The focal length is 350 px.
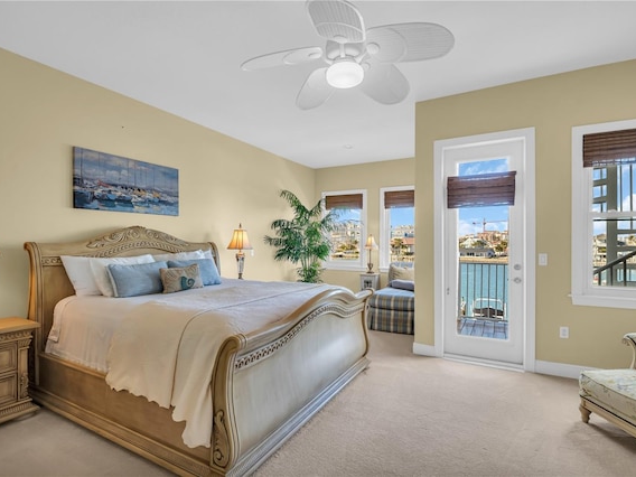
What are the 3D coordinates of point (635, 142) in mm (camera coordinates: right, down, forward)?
(2723, -822, 3072)

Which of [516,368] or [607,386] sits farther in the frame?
[516,368]

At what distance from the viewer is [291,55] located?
6.65ft

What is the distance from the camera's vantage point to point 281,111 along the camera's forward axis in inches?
161

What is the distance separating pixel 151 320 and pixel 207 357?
53cm

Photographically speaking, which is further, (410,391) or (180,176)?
(180,176)

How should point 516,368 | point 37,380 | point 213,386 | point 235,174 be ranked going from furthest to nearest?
1. point 235,174
2. point 516,368
3. point 37,380
4. point 213,386

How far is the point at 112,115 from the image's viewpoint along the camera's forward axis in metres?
3.50

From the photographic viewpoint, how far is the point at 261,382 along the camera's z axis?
2.00 meters

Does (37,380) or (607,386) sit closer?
(607,386)

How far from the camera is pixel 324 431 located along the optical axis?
2.32 meters

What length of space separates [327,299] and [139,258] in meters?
1.94

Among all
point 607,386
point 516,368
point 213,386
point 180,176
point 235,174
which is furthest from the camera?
point 235,174

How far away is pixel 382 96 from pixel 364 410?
2.25m

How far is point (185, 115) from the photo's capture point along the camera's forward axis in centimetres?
418

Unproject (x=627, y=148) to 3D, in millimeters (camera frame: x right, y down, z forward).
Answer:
(2679, -780, 3096)

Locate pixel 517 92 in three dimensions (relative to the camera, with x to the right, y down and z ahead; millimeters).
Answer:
(1961, -1435, 3488)

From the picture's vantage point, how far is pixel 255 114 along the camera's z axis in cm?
417

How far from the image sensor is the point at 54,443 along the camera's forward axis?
7.07ft

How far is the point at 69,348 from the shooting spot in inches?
99.2

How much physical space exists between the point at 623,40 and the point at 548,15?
0.87 m

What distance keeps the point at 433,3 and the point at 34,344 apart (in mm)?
3849

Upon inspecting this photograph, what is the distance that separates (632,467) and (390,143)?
4.45 m
